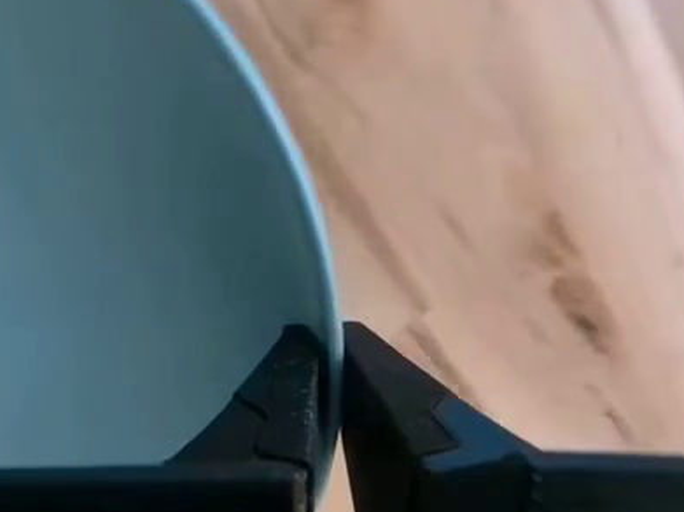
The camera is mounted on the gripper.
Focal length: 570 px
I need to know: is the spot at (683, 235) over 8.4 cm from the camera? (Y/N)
Y.
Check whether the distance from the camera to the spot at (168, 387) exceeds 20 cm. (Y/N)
N.
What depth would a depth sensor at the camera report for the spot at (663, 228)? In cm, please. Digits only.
17.5
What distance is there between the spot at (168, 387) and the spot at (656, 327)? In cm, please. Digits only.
14.7
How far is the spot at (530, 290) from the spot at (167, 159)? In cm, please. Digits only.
11.0
